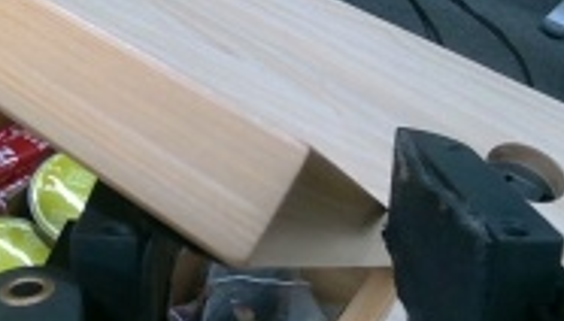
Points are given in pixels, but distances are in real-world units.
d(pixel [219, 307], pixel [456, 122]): 25.4 centimeters
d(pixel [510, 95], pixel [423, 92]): 6.5 centimeters
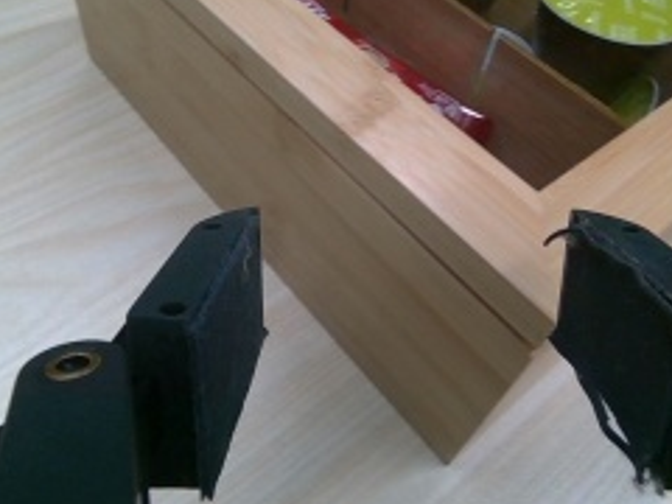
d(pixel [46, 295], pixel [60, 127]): 8.0 centimeters
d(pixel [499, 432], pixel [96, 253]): 14.8 centimeters
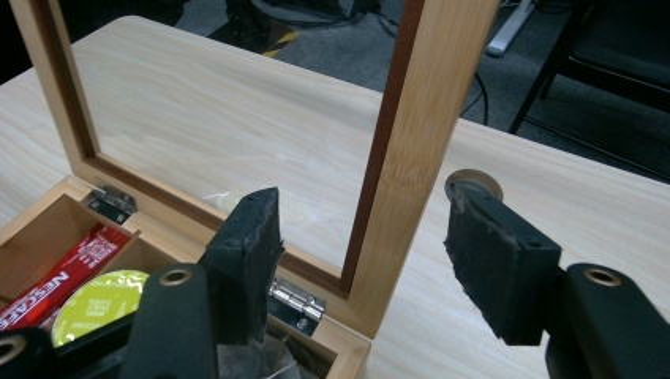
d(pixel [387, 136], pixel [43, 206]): 23.1 centimeters
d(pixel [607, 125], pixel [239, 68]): 133.1 centimeters
